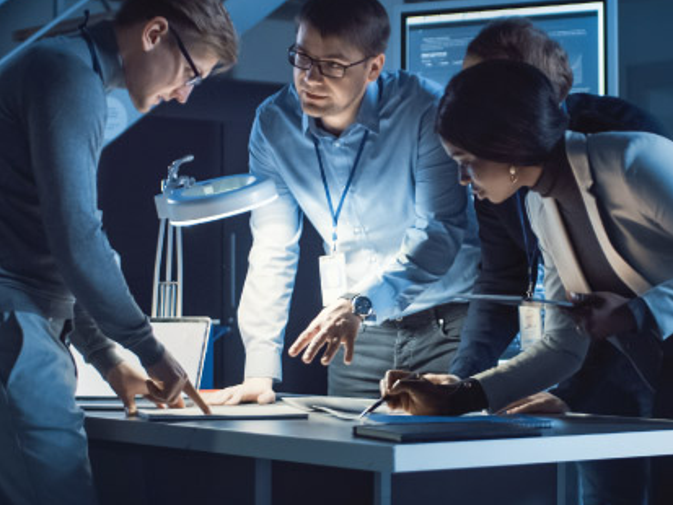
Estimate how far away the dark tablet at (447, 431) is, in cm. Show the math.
Edge pixels: (353, 434), (541, 430)
True span ≈ 24.3 cm
Span in the image = sqrt((541 - 353)^2 + (434 - 430)^2) = 188 px
Focal length ≈ 1230 px
Distance = focal length * true span / span in the image = 1230 * 24.3 / 188 = 159.0 cm
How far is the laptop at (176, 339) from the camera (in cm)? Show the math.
Edge pixels: (76, 366), (210, 347)
True span ≈ 26.2 cm
Span in the image = sqrt((210 - 76)^2 + (366 - 347)^2) = 135 px
Distance = focal length * true span / span in the image = 1230 * 26.2 / 135 = 238.7 cm
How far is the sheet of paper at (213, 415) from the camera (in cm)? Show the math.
Edge pixels: (138, 415), (307, 411)
True span ≈ 27.9 cm
Span in the image = sqrt((307 - 138)^2 + (415 - 411)^2) = 169 px
Distance = focal length * true span / span in the image = 1230 * 27.9 / 169 = 203.1 cm
